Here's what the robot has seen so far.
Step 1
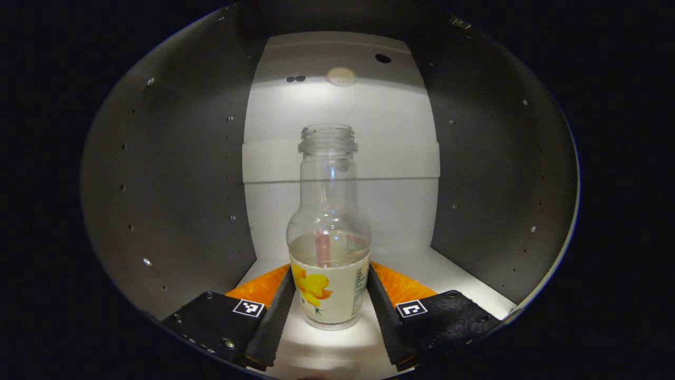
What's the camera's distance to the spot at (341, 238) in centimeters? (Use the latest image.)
10
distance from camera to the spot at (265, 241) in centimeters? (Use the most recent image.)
27
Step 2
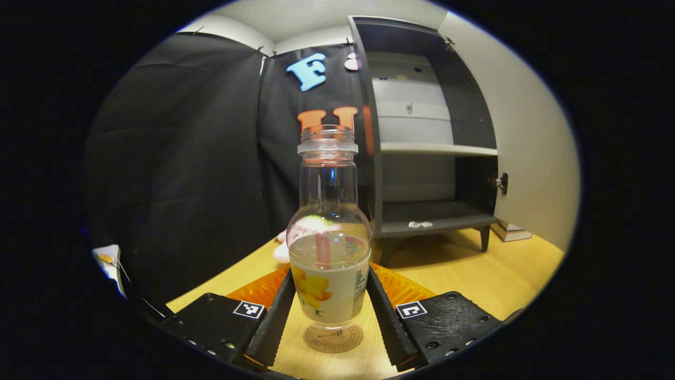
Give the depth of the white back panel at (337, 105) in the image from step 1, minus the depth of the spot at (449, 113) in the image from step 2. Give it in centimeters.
-26
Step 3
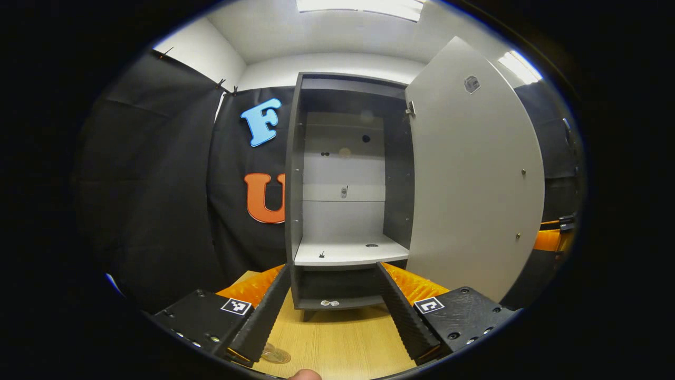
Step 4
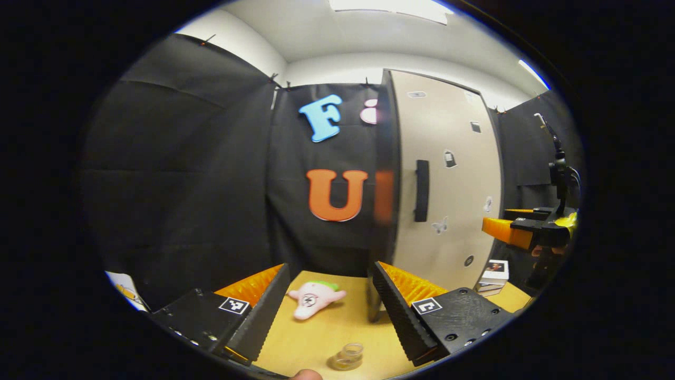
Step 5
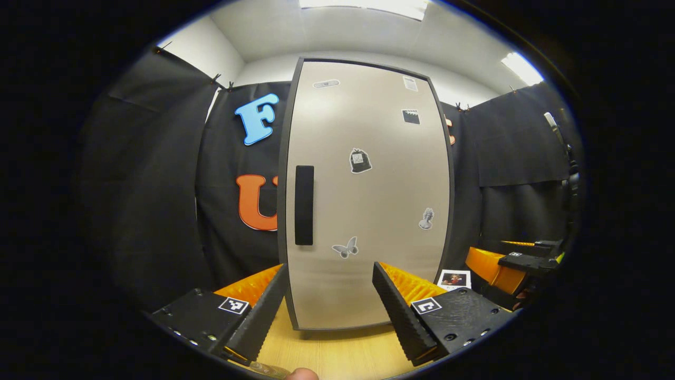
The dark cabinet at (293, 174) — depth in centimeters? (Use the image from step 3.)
42
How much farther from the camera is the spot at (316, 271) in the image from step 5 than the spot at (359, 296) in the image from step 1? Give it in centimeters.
19
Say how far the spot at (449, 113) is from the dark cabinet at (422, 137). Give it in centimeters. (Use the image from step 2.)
20
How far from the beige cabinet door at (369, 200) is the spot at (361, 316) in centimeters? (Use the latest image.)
35
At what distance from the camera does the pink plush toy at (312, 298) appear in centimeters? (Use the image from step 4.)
49
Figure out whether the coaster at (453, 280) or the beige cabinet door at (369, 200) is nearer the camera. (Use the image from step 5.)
beige cabinet door
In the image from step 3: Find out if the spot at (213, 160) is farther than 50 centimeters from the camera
Yes
